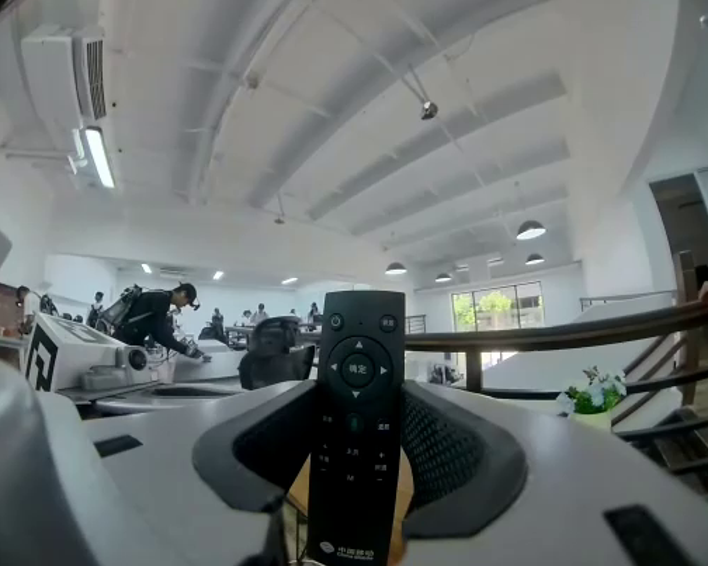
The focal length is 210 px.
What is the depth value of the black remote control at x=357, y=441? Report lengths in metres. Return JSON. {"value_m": 0.09}
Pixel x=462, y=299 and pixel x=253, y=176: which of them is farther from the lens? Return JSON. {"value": "pixel x=462, y=299"}
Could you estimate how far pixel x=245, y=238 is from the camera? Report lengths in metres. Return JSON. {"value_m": 4.08}
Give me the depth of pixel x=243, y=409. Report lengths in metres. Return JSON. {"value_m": 0.06}
